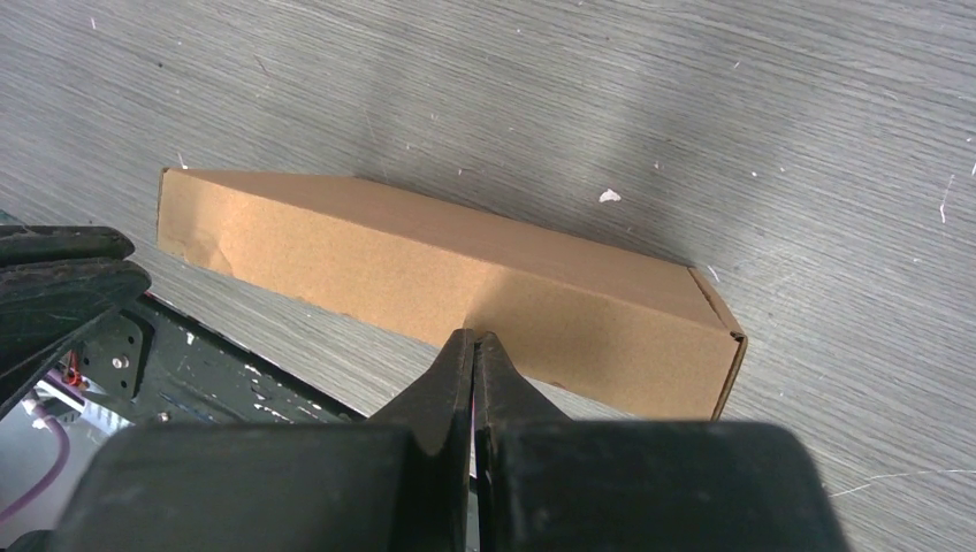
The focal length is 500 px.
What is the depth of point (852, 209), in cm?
22.6
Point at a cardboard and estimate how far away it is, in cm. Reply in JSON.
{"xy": [611, 321], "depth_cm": 13.7}
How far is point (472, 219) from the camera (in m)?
0.235
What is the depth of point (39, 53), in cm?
35.6
